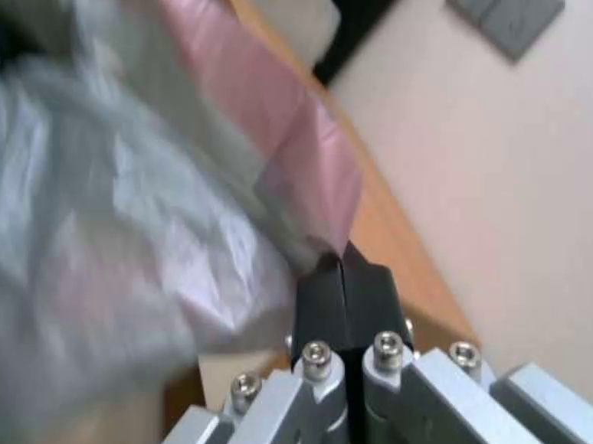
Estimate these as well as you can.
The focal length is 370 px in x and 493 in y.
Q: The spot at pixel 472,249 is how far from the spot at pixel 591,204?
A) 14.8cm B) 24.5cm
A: A) 14.8cm
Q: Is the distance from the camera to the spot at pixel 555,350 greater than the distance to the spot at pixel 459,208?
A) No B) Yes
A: A) No
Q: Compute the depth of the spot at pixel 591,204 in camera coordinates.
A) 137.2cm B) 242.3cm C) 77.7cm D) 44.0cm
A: D) 44.0cm
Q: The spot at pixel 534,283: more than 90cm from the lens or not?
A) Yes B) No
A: B) No
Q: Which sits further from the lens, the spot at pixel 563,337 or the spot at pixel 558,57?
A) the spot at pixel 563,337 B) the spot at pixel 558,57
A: B) the spot at pixel 558,57
